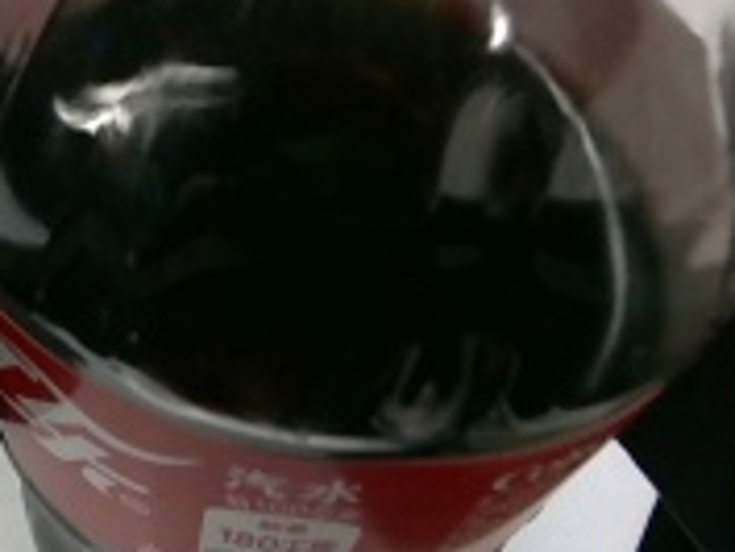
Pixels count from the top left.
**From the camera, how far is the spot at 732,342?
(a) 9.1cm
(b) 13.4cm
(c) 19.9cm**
(a)

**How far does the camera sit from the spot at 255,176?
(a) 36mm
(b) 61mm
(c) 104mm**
(b)

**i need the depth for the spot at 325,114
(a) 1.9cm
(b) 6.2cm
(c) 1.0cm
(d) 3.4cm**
(b)

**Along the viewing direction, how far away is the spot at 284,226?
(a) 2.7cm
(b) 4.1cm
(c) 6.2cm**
(c)

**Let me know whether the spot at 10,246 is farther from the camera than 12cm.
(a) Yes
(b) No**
(b)

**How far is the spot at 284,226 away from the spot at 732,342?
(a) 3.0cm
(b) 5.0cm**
(b)

